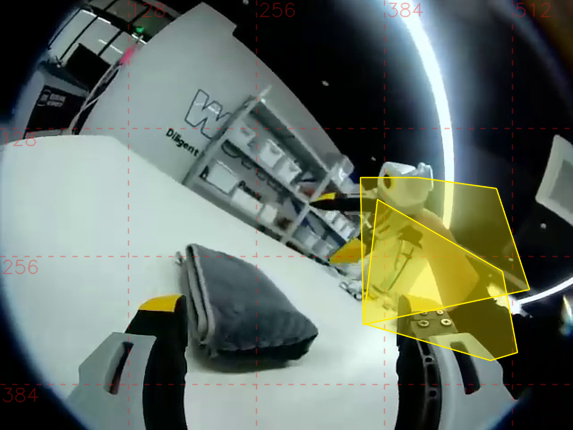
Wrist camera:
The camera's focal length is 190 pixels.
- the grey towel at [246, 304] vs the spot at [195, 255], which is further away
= spot at [195, 255]
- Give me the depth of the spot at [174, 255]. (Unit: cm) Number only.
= 27.4
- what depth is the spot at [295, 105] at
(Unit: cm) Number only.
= 272.6
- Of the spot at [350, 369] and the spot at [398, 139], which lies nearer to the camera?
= spot at [350, 369]
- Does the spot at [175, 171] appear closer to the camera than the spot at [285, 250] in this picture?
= Nope
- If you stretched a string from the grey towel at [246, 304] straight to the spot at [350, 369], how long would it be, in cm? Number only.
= 25.1
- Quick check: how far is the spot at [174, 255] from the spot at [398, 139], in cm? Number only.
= 308.0
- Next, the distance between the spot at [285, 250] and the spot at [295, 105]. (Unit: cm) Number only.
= 256.0
